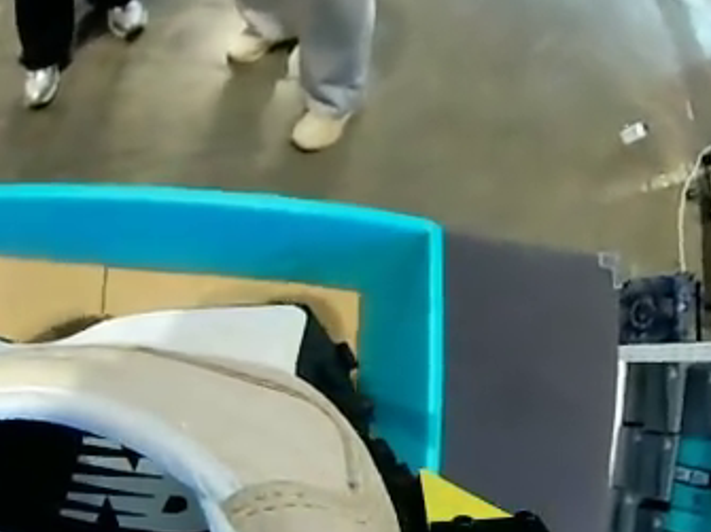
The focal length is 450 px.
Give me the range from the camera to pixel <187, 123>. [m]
1.140m.
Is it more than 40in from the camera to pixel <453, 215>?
Yes.
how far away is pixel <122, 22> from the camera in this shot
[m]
1.091m.
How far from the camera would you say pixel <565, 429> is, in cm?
41.8cm.
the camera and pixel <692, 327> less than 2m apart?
Yes.
